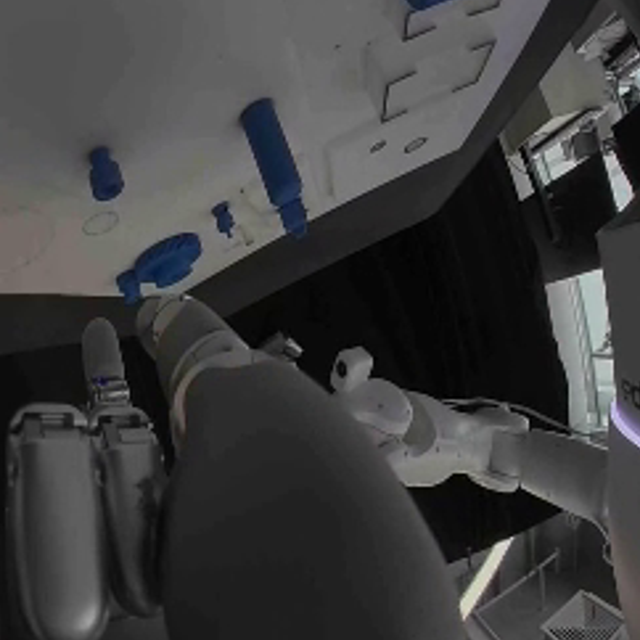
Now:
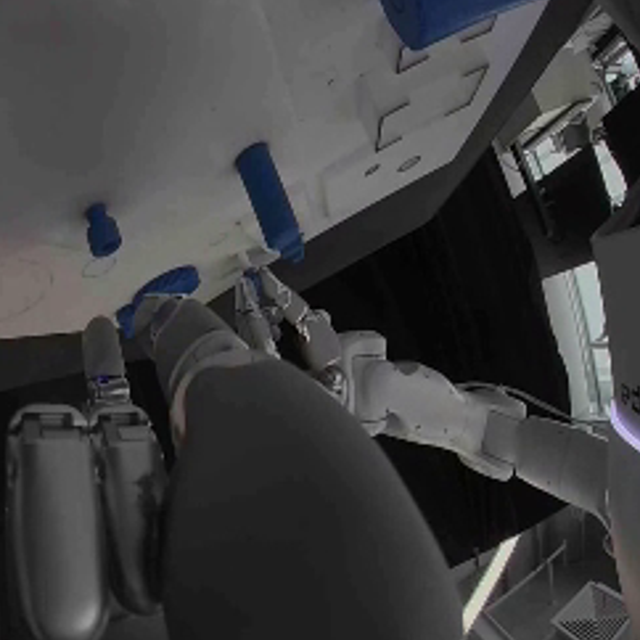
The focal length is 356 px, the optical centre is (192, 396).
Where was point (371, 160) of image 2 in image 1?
[377, 134]
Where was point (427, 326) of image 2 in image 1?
[428, 322]
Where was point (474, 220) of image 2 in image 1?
[480, 220]
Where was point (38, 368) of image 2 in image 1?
[36, 333]
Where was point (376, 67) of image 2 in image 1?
[383, 35]
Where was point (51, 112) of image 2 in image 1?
[59, 42]
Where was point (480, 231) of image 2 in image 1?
[485, 230]
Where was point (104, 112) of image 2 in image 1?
[111, 48]
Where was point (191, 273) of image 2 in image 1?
[194, 241]
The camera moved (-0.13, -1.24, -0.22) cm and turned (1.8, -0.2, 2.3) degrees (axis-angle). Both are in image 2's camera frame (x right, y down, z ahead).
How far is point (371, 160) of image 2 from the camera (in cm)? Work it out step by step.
Same point in image 1: (377, 134)
Lens distortion: too large to triangulate
Depth ≈ 21.6 cm
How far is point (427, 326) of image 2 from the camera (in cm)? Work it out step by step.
Same point in image 1: (428, 322)
Lens distortion: too large to triangulate
Depth ≈ 121.0 cm
